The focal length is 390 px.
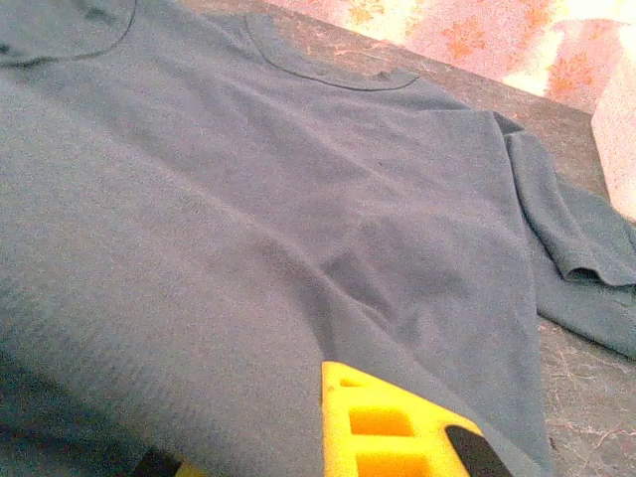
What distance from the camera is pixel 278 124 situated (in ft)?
1.156

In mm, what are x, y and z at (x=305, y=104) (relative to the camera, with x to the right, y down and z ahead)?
(-16, -129, 385)

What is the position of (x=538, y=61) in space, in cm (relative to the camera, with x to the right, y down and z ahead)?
(28.2, -22.7, 50.2)

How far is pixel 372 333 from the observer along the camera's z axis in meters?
0.210

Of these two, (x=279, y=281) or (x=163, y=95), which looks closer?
(x=279, y=281)

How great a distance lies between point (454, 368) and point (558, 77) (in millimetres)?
466

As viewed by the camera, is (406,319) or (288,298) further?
(406,319)

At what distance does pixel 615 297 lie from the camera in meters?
0.290

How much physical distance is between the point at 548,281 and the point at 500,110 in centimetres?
26.6

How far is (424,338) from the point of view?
0.233 m

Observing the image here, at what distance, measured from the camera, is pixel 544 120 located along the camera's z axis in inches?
18.74

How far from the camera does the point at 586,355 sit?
0.820 ft

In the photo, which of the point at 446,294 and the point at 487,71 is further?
the point at 487,71

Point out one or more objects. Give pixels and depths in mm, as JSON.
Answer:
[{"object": "t-shirt", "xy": [249, 199], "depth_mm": 282}]

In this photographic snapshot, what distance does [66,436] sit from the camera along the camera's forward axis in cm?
15.9

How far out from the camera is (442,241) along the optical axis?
29.3 cm

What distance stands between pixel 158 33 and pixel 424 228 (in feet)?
1.176

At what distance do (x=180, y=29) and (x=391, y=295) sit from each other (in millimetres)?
392
